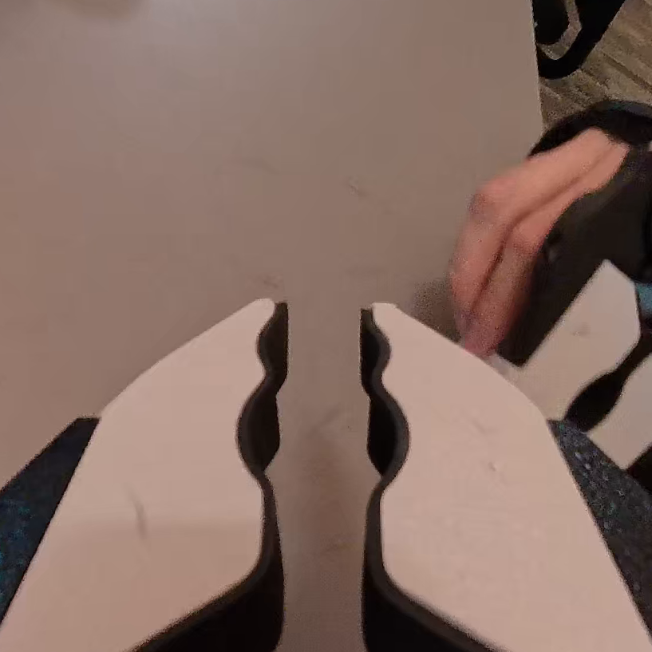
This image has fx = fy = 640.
Q1. Work out how far the spot at pixel 481,453 is from the camera's viewpoint. Roughly is fine. Spell it out.
A1. eighty-six millimetres

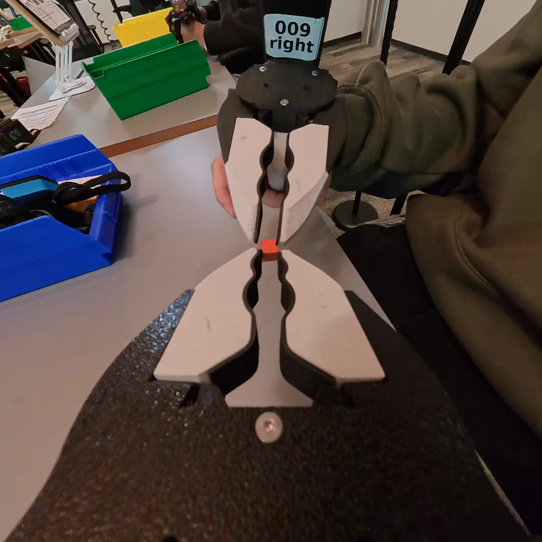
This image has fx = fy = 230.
Q2. Work out how far the green bin at 152,85 is from the camera's viewpoint. Roughly is fine. Spell it out.
A2. five hundred ninety-five millimetres

